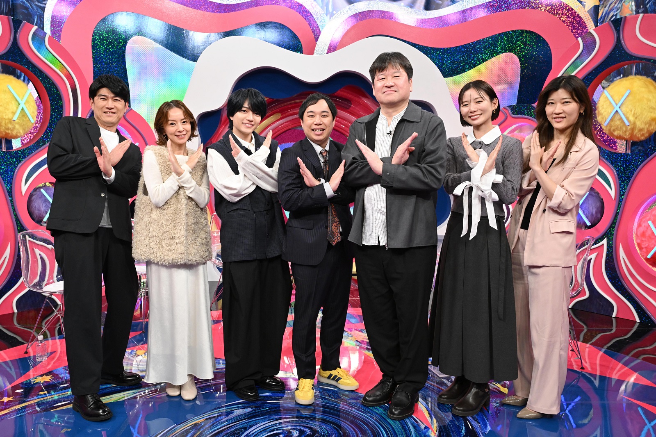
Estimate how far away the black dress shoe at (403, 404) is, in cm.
288.5
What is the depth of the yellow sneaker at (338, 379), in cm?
319.6
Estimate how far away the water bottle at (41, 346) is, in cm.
350.4
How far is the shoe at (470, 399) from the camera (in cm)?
287.7
